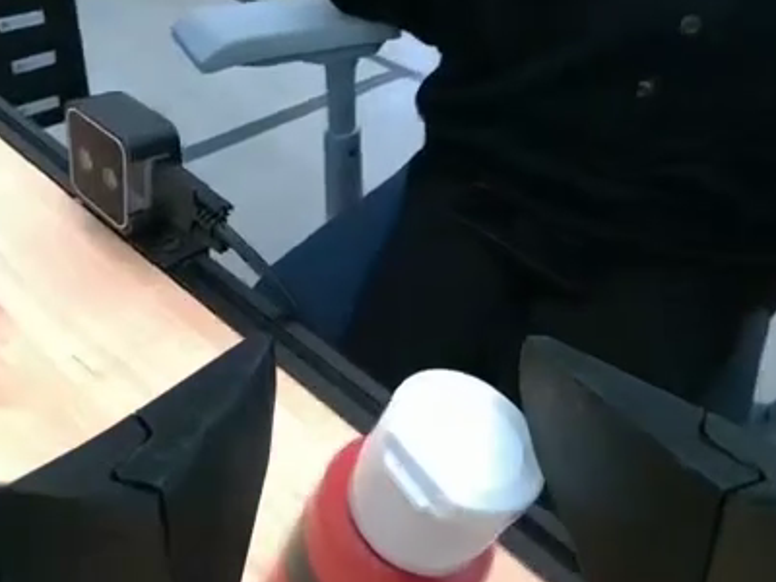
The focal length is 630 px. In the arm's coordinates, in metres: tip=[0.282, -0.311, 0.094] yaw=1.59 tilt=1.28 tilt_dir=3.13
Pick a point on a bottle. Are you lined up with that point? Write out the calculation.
Bottle: pixel (431, 484)
Where the gripper would land if lowered straight down: (394, 412)
Gap right in the image ≈ 0.006 m
Gap up in the image ≈ -0.013 m
Image right, in the arm's axes = (cos(yaw), sin(yaw)) = (cos(1.59), sin(1.59)) = (-0.019, 1.000)
Image up, in the arm's axes = (-sin(yaw), cos(yaw)) = (-1.000, -0.019)
Move = gap right · image right + gap up · image up = 0.006 · (-0.019, 1.000) + (-0.013) · (-1.000, -0.019) = (0.013, 0.006) m
Goal = tip + move = (0.282, -0.311) + (0.013, 0.006) = (0.295, -0.305) m
Length of the move = √(0.013² + 0.006²) = 0.014 m
Lined up (within 0.02 m)? 0.014 < 0.02, so yes
